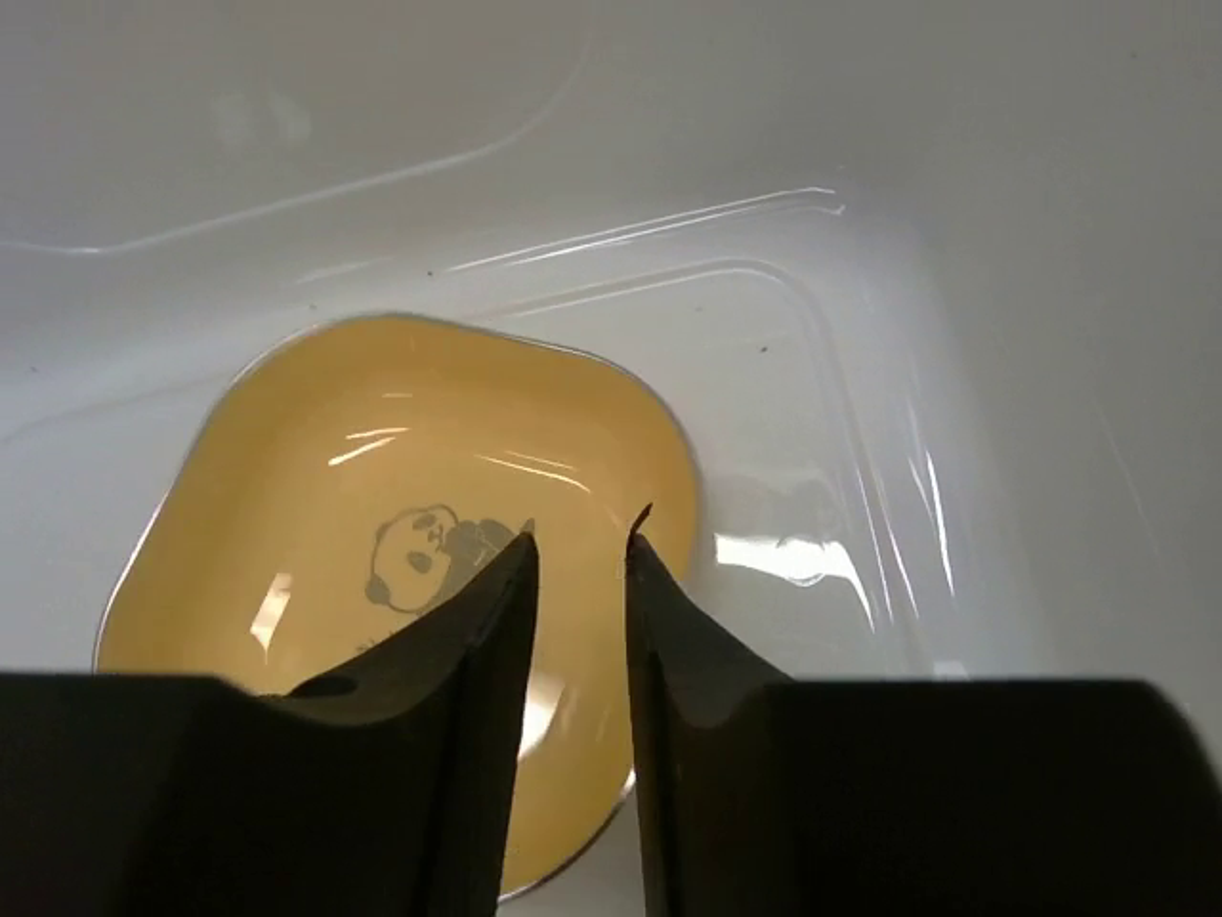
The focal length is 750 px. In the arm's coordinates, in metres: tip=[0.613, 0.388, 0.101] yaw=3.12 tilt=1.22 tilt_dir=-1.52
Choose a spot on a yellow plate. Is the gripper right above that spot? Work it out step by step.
Yellow plate: pixel (371, 463)
Where the gripper would land: (637, 606)
Gap right in the image ≈ -0.077 m
Gap up in the image ≈ 0.039 m
Image right, in the arm's axes = (cos(yaw), sin(yaw)) = (cos(3.12), sin(3.12)) = (-1.000, 0.022)
Image up, in the arm's axes = (-sin(yaw), cos(yaw)) = (-0.022, -1.000)
Move = gap right × image right + gap up × image up = -0.077 × (-1.000, 0.022) + 0.039 × (-0.022, -1.000) = (0.076, -0.041) m
Target = tip + move = (0.613, 0.388) + (0.076, -0.041) = (0.689, 0.347) m
Length of the move = √(0.076² + (-0.041)²) = 0.086 m
Lined up (within 0.02 m)? 0.086 ≥ 0.02, so no
